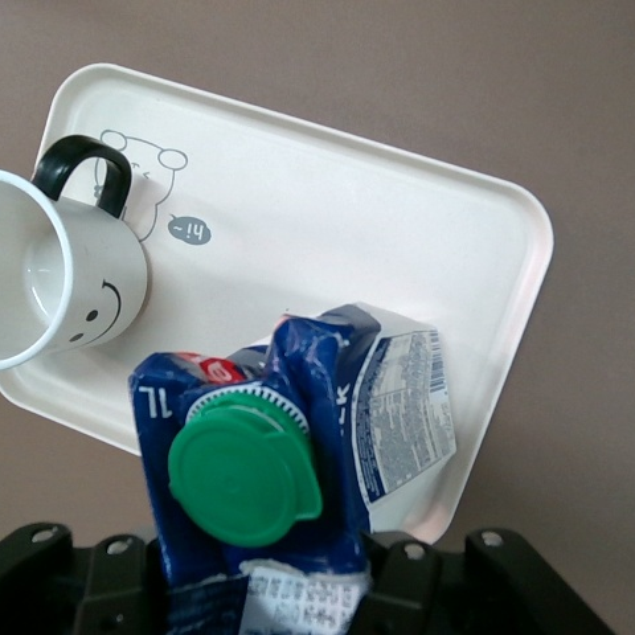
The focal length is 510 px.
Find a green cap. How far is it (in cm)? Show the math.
Pixel: (245, 483)
Edges: (225, 392), (257, 545)
Size in pixels = √((257 − 225)² + (545 − 392)²) = 156 px
Actual size ≈ 3.0 cm
Depth = focal length × actual size / size in pixels = 510 × 3.0 / 156 = 9.8 cm
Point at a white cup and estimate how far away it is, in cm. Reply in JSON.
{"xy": [12, 271], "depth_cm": 30.7}
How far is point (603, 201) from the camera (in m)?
0.281
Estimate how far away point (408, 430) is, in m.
0.176
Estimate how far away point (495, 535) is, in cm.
10.6
